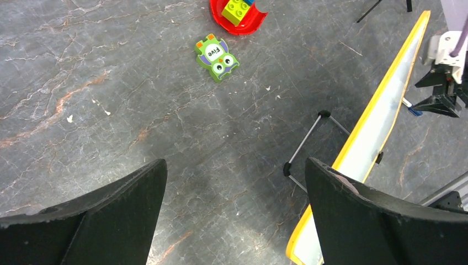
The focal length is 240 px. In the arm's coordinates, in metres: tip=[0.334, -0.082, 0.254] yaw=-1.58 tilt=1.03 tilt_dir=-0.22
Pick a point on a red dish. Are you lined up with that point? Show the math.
Red dish: at (250, 23)
Where the gripper would land if lowered vertically: (186, 162)
Error right in the picture ≈ 0.103 m
Error up in the picture ≈ 0.237 m
Picture right, in the arm's axes = (cos(yaw), sin(yaw)) = (cos(-1.58), sin(-1.58)) = (-0.009, -1.000)
Picture up, in the arm's axes = (-sin(yaw), cos(yaw)) = (1.000, -0.009)
Move = error right × picture right + error up × picture up = 0.103 × (-0.009, -1.000) + 0.237 × (1.000, -0.009) = (0.236, -0.105) m
Goal = tip + move = (0.334, -0.082) + (0.236, -0.105) = (0.570, -0.187) m
Distance to move = √(0.236² + (-0.105)²) = 0.258 m
Lined up (within 0.02 m)? 0.258 ≥ 0.02, so no
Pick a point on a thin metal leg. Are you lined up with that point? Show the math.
Thin metal leg: at (319, 118)
Where the gripper would land if lowered vertically: (186, 162)
Error right in the picture ≈ 0.256 m
Error up in the picture ≈ 0.082 m
Picture right, in the arm's axes = (cos(yaw), sin(yaw)) = (cos(-1.58), sin(-1.58)) = (-0.009, -1.000)
Picture up, in the arm's axes = (-sin(yaw), cos(yaw)) = (1.000, -0.009)
Move = error right × picture right + error up × picture up = 0.256 × (-0.009, -1.000) + 0.082 × (1.000, -0.009) = (0.080, -0.257) m
Goal = tip + move = (0.334, -0.082) + (0.080, -0.257) = (0.414, -0.339) m
Distance to move = √(0.080² + (-0.257)²) = 0.269 m
Lined up (within 0.02 m)? 0.269 ≥ 0.02, so no
